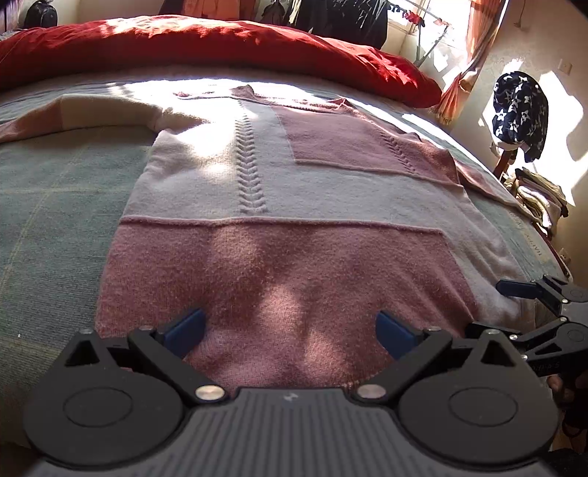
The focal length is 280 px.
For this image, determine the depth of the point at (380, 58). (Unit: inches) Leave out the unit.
36.1

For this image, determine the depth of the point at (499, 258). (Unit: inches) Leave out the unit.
11.2

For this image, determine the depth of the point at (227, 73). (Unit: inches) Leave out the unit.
23.2

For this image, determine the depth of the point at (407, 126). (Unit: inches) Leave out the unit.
24.6

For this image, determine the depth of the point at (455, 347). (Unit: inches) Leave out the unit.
3.1

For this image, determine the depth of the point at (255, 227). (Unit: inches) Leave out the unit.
7.7

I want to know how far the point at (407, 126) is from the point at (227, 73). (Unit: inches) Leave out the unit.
18.7

